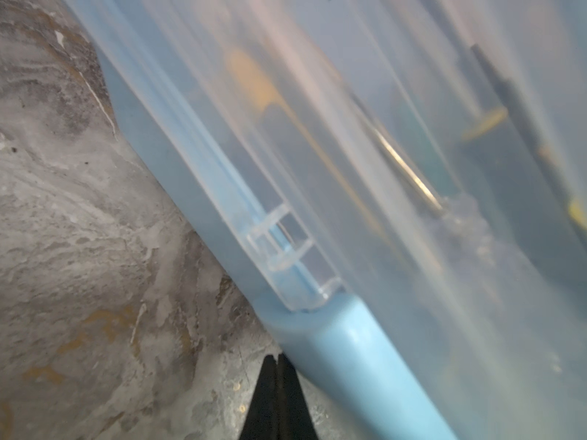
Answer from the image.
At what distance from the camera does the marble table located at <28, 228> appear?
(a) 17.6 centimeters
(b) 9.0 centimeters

(b) 9.0 centimeters

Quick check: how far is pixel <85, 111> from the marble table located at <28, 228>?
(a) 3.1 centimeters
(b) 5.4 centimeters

(b) 5.4 centimeters

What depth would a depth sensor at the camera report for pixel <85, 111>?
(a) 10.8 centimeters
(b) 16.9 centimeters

(a) 10.8 centimeters

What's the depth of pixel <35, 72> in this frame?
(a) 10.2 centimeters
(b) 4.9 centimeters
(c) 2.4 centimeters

(a) 10.2 centimeters

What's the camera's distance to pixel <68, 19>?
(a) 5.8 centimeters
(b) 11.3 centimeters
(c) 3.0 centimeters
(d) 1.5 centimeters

(b) 11.3 centimeters

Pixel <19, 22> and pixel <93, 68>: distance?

3.1 centimeters.

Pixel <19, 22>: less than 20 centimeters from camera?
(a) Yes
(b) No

(a) Yes

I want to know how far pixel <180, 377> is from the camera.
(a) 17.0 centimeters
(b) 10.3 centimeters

(b) 10.3 centimeters

